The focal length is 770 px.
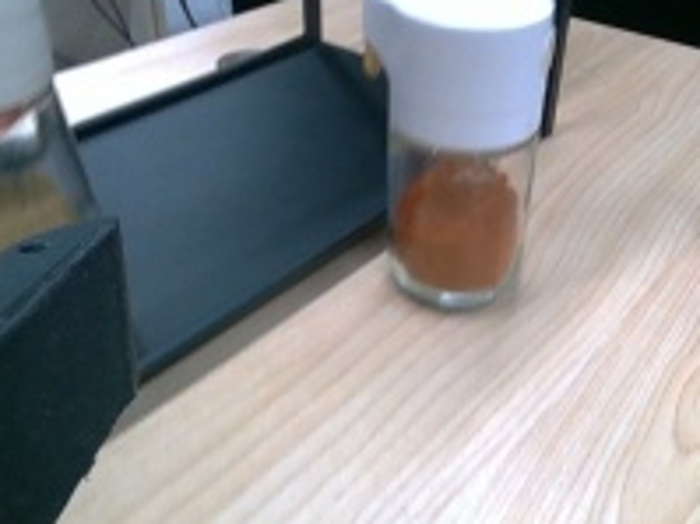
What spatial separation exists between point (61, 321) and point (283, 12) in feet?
2.033

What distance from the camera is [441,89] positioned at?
269mm

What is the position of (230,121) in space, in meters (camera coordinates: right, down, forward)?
(-0.073, -0.087, 0.469)

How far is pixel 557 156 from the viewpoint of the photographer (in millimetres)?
450

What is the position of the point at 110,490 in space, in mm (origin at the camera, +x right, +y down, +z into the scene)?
(-79, 76, 267)

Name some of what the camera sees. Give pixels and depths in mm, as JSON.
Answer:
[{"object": "orange-spice jar", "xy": [459, 131], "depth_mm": 278}]

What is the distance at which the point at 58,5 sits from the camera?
2101 millimetres

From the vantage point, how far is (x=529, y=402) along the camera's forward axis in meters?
0.295

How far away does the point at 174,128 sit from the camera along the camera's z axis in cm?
46.0

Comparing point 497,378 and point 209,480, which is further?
point 497,378

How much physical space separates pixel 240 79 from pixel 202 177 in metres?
0.129

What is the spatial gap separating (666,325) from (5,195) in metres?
0.266

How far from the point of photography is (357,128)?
0.460 m

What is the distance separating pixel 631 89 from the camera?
529mm

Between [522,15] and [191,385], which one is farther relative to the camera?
[191,385]

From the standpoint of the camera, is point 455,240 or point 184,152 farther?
point 184,152

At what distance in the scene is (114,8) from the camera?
1888mm

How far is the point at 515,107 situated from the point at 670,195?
0.599 feet
